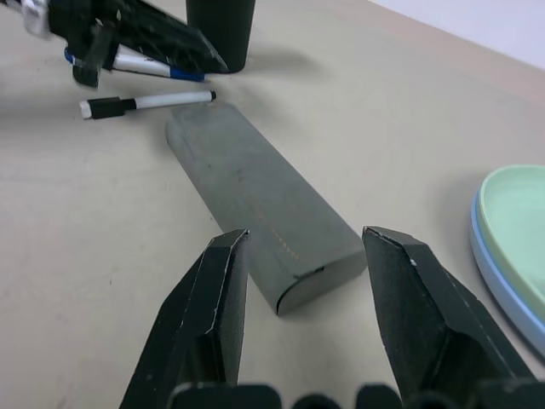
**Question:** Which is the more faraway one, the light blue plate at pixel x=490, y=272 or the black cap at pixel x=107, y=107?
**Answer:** the black cap

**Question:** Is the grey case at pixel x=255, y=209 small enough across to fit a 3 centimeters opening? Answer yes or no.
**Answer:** no

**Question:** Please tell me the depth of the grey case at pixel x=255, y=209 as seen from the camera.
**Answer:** about 17.7 centimeters

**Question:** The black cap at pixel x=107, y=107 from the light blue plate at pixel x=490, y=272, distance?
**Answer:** about 27.3 centimeters

